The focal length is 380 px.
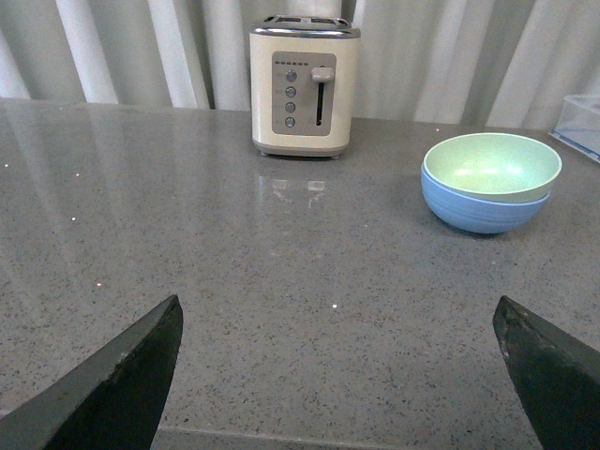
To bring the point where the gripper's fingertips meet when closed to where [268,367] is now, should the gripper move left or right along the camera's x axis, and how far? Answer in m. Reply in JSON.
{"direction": "left", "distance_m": 0.030}

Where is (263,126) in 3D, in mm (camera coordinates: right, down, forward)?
(-52, -153, 547)

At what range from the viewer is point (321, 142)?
0.56 m

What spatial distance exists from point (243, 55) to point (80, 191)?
426 mm

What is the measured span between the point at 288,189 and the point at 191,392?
0.991ft

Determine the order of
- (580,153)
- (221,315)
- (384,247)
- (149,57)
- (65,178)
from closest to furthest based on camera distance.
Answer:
(221,315) → (384,247) → (65,178) → (580,153) → (149,57)

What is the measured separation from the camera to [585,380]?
0.235ft

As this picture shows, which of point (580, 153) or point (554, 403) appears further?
point (580, 153)

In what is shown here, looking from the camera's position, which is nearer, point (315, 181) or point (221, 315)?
point (221, 315)

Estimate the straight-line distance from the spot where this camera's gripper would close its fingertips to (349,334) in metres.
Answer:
0.19

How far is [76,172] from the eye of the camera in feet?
1.68

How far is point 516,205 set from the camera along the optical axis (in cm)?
36.0

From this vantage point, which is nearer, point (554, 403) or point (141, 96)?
point (554, 403)

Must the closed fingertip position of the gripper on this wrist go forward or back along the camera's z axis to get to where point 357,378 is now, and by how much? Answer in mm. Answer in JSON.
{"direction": "forward", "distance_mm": 150}

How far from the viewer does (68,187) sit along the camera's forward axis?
47.4cm

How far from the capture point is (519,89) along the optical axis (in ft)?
2.36

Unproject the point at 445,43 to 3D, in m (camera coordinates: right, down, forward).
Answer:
(0.270, -0.346, 0.686)

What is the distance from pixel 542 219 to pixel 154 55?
74.4 centimetres

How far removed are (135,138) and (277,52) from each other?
302mm

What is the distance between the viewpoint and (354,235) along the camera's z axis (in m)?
0.40

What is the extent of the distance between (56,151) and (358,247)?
49.5cm

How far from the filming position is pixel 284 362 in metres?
0.26

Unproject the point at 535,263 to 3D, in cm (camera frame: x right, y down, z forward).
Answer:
(23.6, 3.3, 37.1)

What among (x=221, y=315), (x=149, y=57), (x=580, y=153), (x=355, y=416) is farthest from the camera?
(x=149, y=57)

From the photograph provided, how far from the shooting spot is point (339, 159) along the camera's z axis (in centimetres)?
58.4

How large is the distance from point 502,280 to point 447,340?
0.11m

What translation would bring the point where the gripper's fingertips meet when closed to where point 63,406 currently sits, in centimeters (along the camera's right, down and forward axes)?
(-4.8, 0.8, -4.0)
